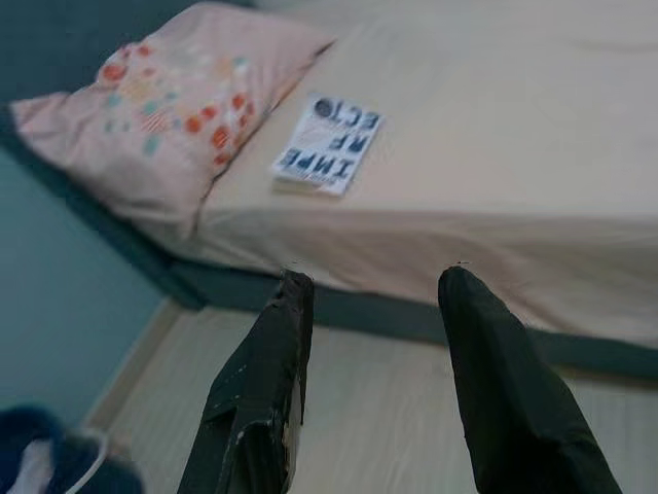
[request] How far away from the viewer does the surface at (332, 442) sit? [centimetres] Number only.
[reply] 85.1
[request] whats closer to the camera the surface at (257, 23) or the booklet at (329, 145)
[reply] booklet at (329, 145)
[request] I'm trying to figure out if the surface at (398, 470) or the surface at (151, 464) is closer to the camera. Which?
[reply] surface at (398, 470)
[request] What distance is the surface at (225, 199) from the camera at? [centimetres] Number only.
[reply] 76.5
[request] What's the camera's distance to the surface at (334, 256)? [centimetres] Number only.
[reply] 70.6
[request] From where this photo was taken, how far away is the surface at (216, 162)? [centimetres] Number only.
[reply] 79.5
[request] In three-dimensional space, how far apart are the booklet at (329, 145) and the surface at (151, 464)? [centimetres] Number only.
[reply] 78.1
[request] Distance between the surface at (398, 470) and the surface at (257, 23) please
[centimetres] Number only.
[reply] 96.3
